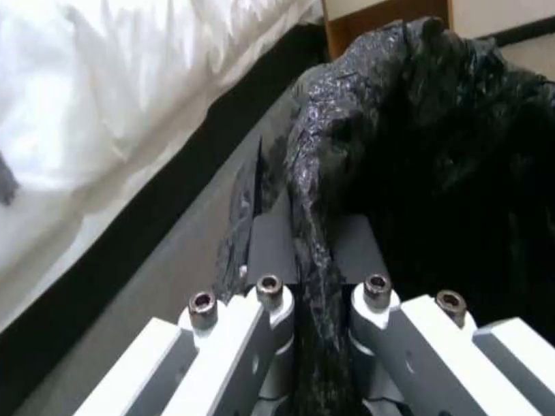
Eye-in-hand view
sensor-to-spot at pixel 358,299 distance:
3.7 in
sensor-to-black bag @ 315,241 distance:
3.9 in
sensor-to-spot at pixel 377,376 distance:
3.7 in
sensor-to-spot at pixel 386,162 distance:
6.5 in
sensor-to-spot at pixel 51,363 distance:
15.2 in
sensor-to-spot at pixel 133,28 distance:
17.6 in
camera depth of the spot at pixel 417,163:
6.8 in
